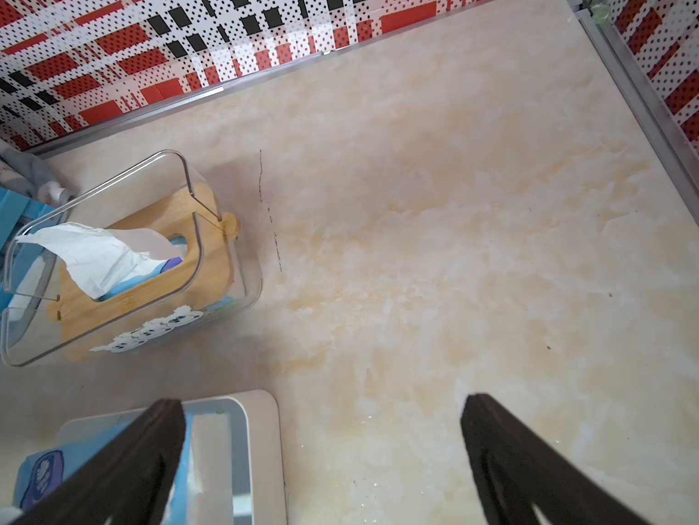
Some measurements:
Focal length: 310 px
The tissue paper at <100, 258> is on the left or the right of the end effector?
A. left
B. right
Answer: A
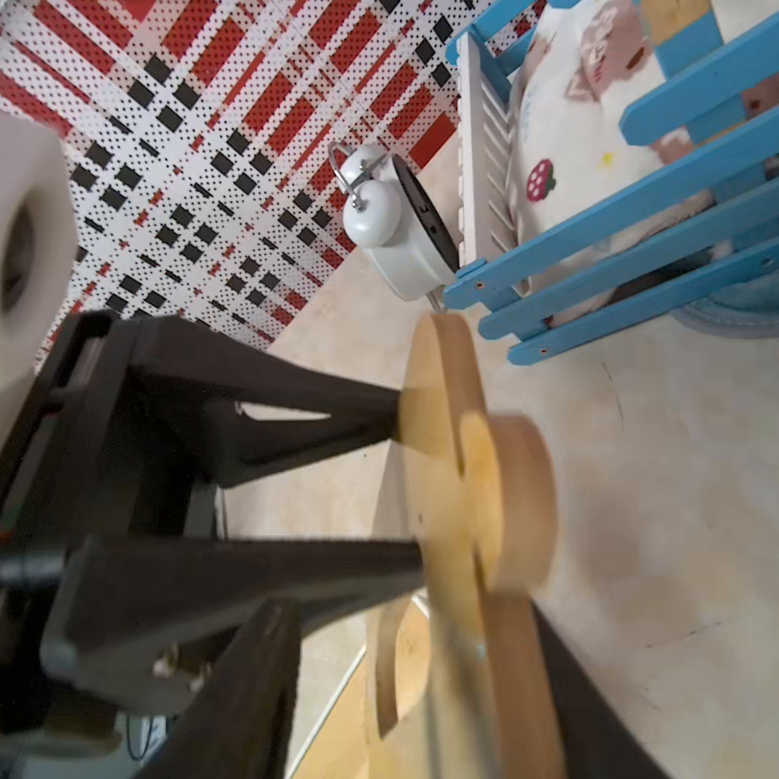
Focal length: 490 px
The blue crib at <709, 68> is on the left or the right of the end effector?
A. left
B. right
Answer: B
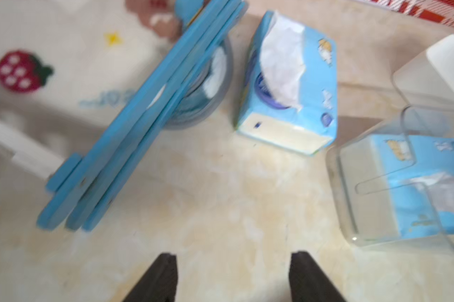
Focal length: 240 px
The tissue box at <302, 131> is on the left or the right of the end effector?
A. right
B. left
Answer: A
